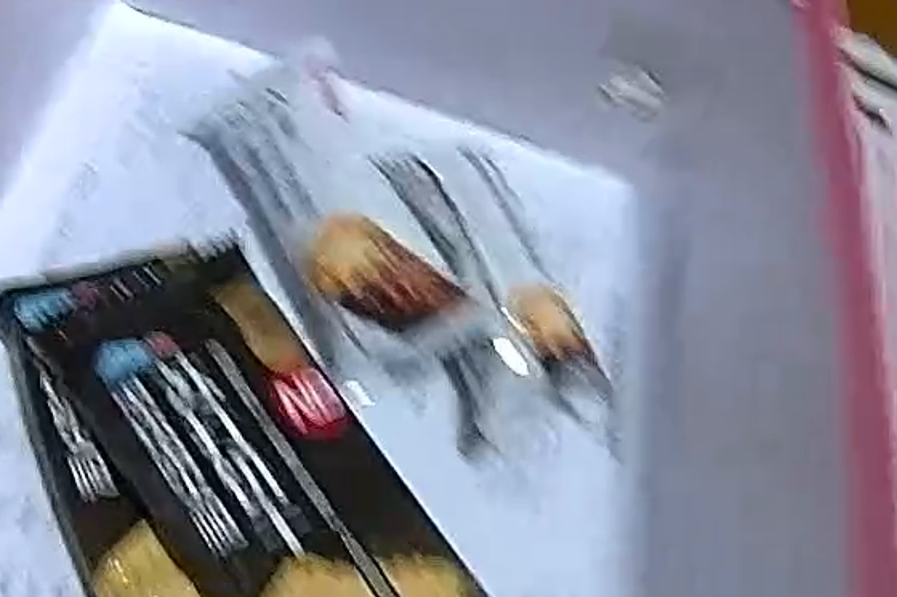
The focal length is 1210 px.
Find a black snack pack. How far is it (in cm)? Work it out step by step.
Pixel: (250, 508)
Edge pixels: (186, 570), (368, 440)
Span in pixels = √((368 - 186)² + (570 - 440)²) = 224 px
True span ≈ 5.0 cm
Distance = focal length × true span / span in pixels = 1210 × 5.0 / 224 = 27.0 cm
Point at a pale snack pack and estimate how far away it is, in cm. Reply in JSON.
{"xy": [410, 252], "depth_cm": 30.3}
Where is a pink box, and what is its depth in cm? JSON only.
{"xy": [843, 316], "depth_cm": 25.4}
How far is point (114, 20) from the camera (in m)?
0.340
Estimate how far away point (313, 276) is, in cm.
30.3
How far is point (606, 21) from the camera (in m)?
0.337
